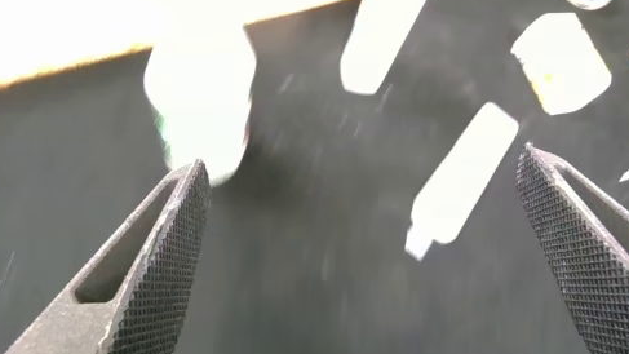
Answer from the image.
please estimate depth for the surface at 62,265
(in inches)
10
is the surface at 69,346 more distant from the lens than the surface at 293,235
No.
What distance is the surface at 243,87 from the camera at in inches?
8
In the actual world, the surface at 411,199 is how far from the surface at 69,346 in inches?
11
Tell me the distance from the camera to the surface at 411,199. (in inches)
12
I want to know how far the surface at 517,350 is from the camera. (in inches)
11
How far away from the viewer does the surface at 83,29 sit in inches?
11
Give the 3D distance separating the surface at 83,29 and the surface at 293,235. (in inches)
8
